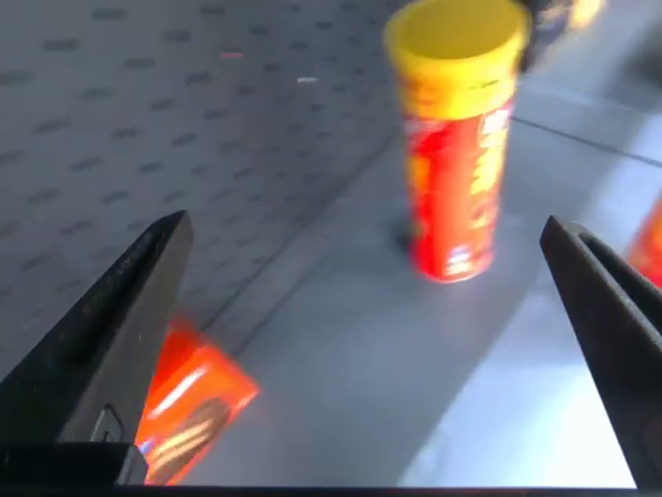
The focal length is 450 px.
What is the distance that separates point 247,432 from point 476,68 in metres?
0.292

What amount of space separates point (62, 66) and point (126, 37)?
33 mm

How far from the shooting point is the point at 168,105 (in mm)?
245

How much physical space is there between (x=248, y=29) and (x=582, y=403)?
0.327 meters

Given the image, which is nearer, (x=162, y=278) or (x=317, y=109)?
(x=162, y=278)

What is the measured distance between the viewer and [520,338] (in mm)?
348

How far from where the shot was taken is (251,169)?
1.018ft

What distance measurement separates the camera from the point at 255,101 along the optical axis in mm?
288

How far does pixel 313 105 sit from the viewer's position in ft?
1.078

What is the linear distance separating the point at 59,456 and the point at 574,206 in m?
0.448

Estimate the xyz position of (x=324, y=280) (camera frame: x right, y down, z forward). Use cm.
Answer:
(-0.5, 2.9, 41.2)

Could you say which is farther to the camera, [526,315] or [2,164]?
[526,315]

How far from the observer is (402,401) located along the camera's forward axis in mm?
336

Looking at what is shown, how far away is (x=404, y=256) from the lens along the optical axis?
413mm

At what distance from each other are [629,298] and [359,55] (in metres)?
0.302

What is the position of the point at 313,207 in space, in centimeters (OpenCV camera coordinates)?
(-1.4, -3.4, 38.0)

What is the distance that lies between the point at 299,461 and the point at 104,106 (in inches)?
10.24

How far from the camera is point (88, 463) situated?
0.208 feet

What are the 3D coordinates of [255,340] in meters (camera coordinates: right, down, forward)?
(-0.064, 0.079, 0.390)

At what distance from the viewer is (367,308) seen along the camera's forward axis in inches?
15.25

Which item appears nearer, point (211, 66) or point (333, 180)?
point (211, 66)

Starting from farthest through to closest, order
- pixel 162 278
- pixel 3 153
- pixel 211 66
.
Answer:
pixel 211 66 > pixel 3 153 > pixel 162 278

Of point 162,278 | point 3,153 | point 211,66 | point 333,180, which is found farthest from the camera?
point 333,180
